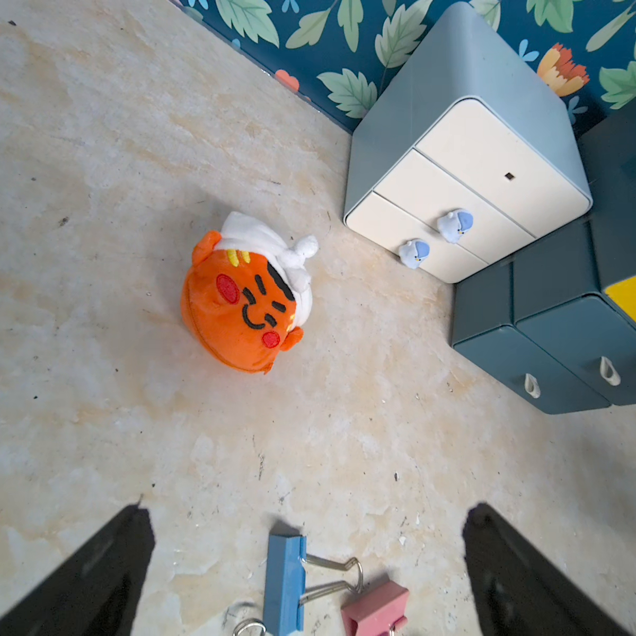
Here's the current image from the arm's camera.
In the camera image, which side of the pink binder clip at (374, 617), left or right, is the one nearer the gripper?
Left.

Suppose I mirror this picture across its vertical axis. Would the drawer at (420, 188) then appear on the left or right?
Left.

